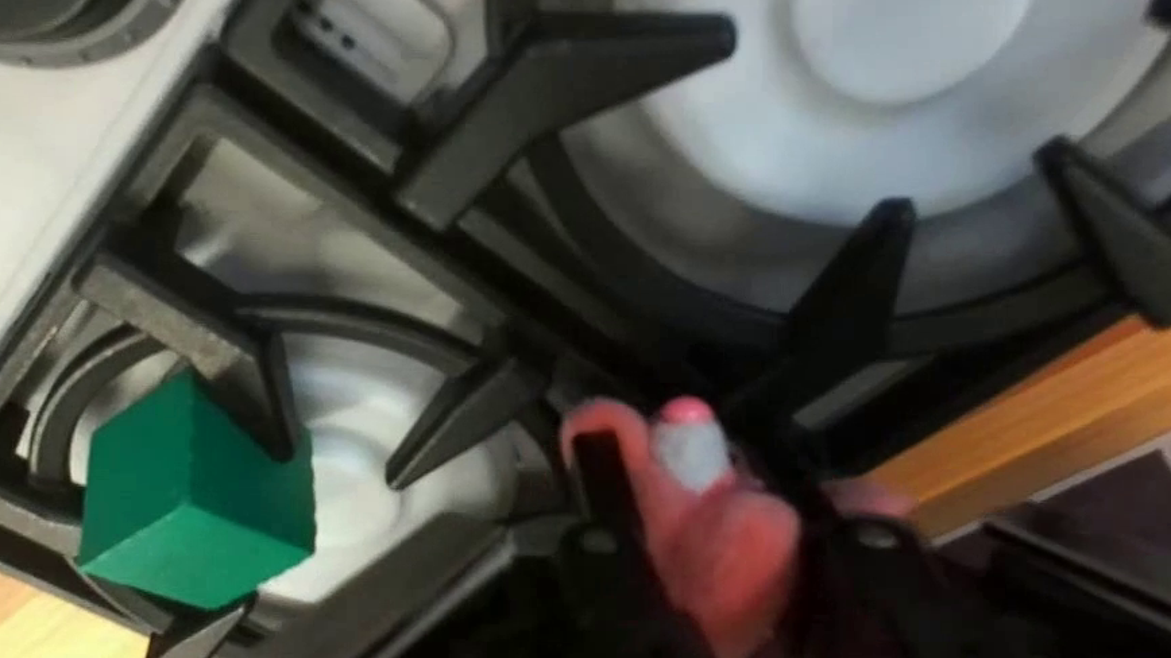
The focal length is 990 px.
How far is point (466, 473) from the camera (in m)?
0.199
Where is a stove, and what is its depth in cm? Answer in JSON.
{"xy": [773, 162], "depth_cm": 14.7}
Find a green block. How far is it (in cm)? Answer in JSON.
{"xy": [197, 526], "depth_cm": 16.8}
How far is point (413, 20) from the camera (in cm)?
14.6
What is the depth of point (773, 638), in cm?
12.8
